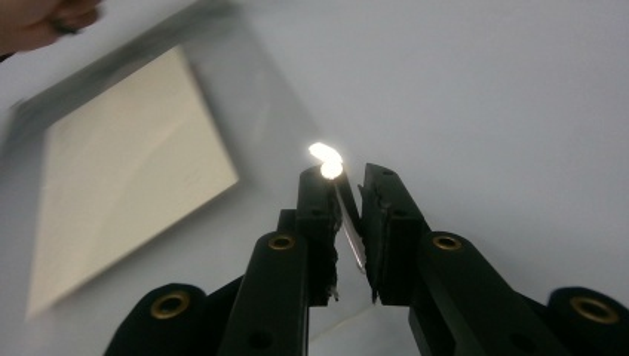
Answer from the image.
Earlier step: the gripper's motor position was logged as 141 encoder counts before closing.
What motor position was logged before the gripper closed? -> 141 encoder counts
Estimate the true distance between point column 514, row 117 and point column 411, row 77. -> 70 millimeters
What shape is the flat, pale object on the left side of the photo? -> Rectangular, with straight edges.
In three-dimensional space, how far apart are point column 257, row 77 and point column 325, row 86? -> 65 millimeters
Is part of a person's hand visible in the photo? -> Yes, at the top left.
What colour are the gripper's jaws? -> The gripper's jaws are black.
Which one is farther, camera-wise: point column 411, row 77 or point column 257, row 77? -> Point column 257, row 77
Length of the straight line joining the spot located at column 125, row 162 and point column 337, row 55? -> 186 millimeters
